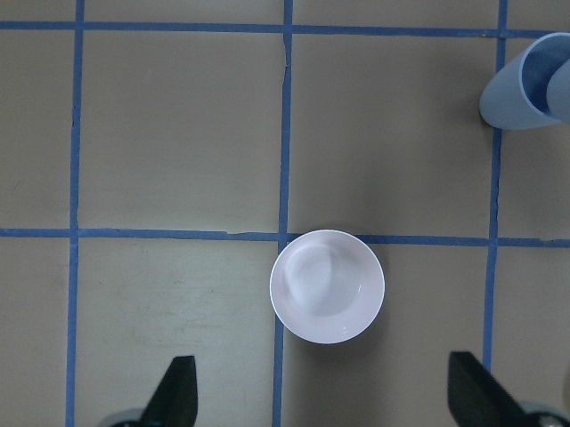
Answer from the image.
Input: Say whether the point at (24,257) is located less than 400 millimeters from the camera that shot this. Yes or no?
Output: no
Input: i need the depth for the point at (228,307)
Output: 477 millimeters
Input: Give me the depth of the point at (373,200).
Output: 473 millimeters
Input: Estimate depth: the point at (220,407).
Output: 479 millimeters
Input: What's the camera's distance to the point at (215,395)?
Output: 478 millimeters
Input: depth of the point at (541,334)
Output: 474 millimeters
Input: How long would a straight line from the point at (228,307) to the point at (541,334) be?
Output: 362 millimeters
Input: Say how far the point at (215,395) is from the point at (24,257).
Output: 274 millimeters
